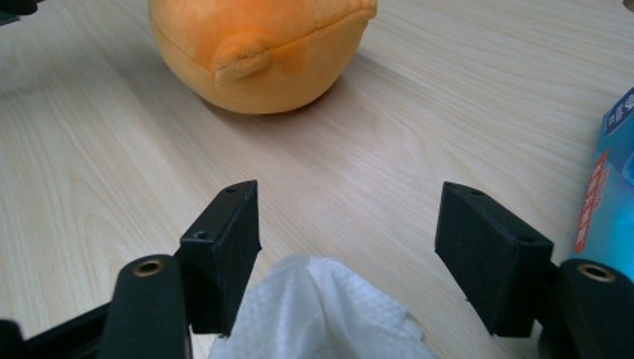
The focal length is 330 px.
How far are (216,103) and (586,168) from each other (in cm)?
22.2

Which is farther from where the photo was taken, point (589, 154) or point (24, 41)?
point (24, 41)

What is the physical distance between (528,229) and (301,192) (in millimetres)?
133

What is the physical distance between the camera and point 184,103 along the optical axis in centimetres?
25.5

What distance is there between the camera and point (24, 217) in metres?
0.200

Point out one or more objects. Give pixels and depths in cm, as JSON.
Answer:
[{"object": "crumpled white wipe", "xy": [329, 314], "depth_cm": 13.4}]

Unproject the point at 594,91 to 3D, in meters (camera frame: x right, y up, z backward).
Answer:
(0.190, 0.060, -0.221)

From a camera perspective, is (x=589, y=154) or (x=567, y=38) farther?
(x=567, y=38)

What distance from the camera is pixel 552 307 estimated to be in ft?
0.203

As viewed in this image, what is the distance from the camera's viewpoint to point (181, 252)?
68 millimetres

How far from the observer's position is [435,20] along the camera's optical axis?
0.979ft

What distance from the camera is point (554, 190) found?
0.176m

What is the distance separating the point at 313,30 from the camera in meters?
0.170

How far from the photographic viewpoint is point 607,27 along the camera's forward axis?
0.266 m

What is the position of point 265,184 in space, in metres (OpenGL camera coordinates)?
(-0.031, -0.003, -0.198)

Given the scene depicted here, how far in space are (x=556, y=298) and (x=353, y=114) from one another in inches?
7.19

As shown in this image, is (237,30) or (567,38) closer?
(237,30)

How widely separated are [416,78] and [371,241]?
143 millimetres
